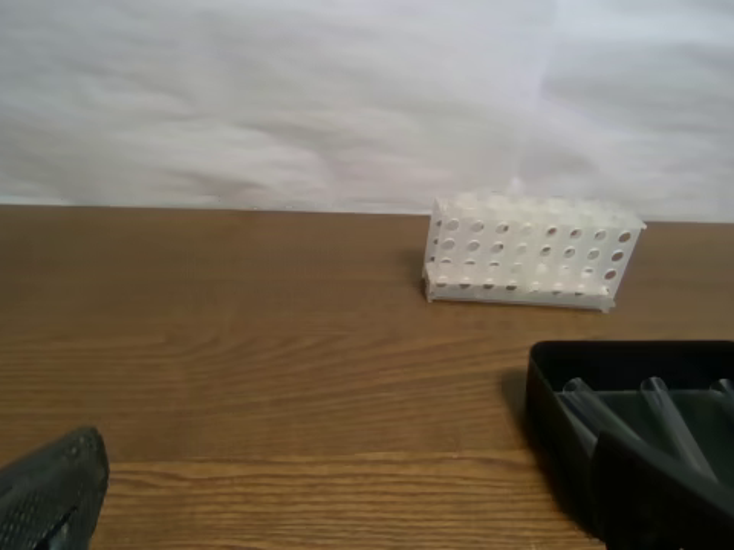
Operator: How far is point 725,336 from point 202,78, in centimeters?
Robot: They're about 58.3 cm apart.
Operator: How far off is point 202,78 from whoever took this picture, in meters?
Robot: Depth: 0.537 m.
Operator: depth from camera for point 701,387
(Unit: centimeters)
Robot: It's roughly 39.2 cm from the lens.
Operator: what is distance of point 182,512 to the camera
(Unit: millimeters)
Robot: About 265 mm from the camera.
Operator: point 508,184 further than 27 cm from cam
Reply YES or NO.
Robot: YES.
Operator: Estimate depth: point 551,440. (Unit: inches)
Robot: 12.6 in from the camera.
